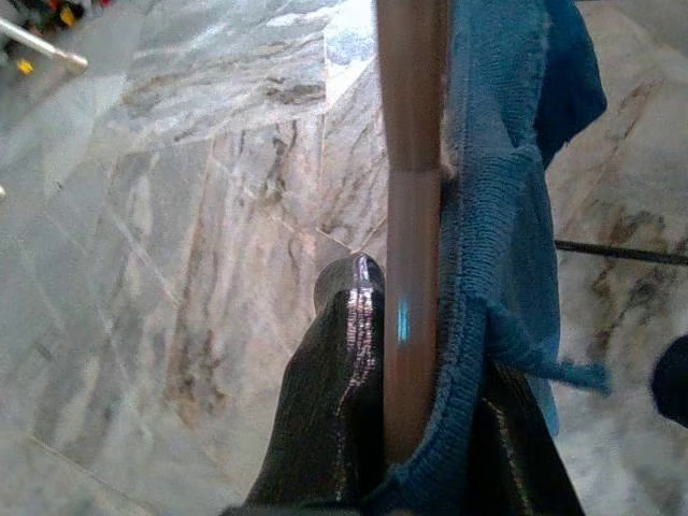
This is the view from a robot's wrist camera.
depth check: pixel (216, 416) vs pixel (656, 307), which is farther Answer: pixel (216, 416)
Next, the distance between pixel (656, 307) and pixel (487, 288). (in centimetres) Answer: 79.9
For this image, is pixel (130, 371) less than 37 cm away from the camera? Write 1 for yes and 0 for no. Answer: 0
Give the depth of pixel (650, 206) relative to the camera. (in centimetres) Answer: 76.3
